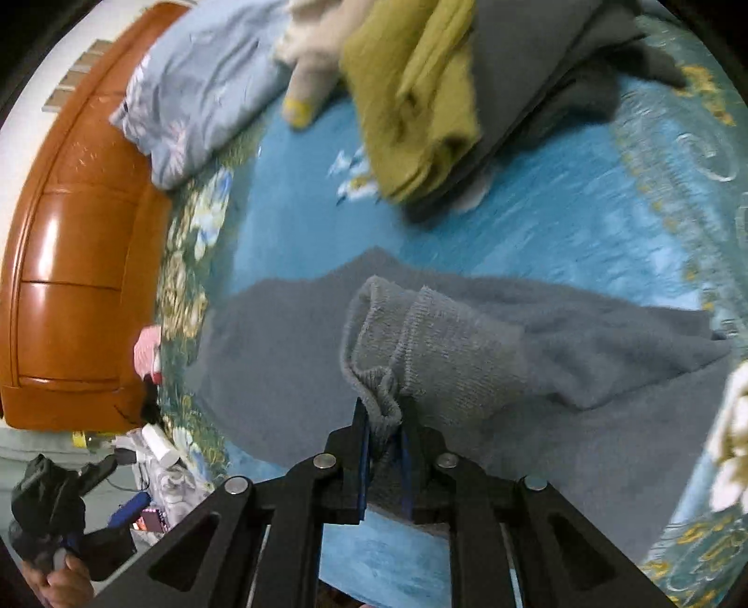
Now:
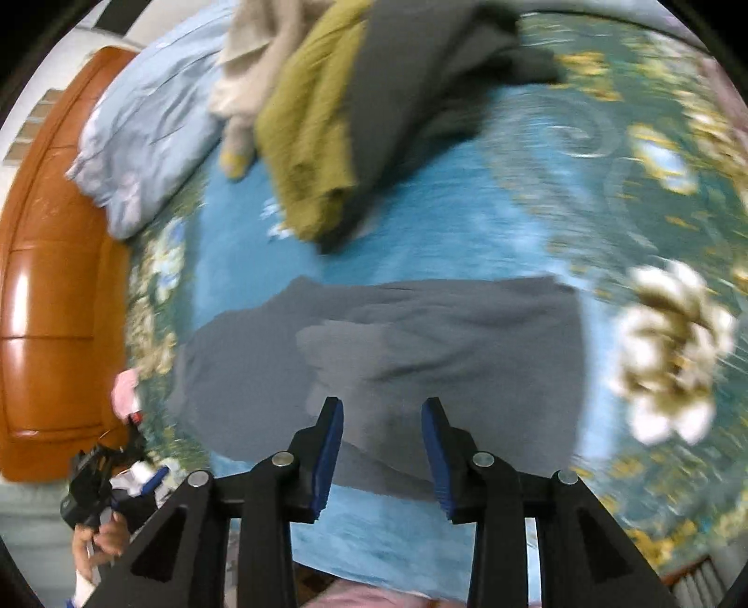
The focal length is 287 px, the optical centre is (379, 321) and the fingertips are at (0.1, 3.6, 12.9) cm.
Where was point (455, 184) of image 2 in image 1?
[585, 172]
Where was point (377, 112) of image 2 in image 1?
[511, 56]
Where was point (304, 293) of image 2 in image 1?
[378, 270]
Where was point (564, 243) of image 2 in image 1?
[697, 272]
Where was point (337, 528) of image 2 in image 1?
[365, 553]
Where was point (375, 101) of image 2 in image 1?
[510, 44]
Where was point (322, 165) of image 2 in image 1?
[437, 102]
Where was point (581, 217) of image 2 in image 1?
[713, 246]
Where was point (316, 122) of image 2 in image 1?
[435, 48]
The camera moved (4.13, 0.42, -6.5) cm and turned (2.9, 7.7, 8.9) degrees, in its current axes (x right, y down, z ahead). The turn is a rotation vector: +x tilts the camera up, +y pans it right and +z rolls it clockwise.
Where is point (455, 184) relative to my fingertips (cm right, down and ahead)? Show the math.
Same point in image 1: (585, 172)
Lens distortion: too large to triangulate
Estimated depth ≈ 22.9 cm
Right of the camera ≈ 6.8 cm
Down from the camera ≈ -12.2 cm
From the fingertips = (right, down, depth) - fingertips = (6.8, -12.2, 22.9) - (0.1, 3.6, 12.9) = (6.7, -15.8, 10.0) cm
Between the fingers? no
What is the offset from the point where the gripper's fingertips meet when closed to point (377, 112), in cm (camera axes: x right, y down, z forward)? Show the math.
Same point in image 1: (511, 56)
Lens distortion: too large to triangulate
Estimated depth ≈ 18.2 cm
Right of the camera ≈ -0.2 cm
Down from the camera ≈ -16.5 cm
From the fingertips = (right, down, depth) - fingertips = (-0.2, -16.5, 18.2) - (0.1, 3.6, 12.9) = (-0.3, -20.1, 5.3) cm
Between the fingers? no
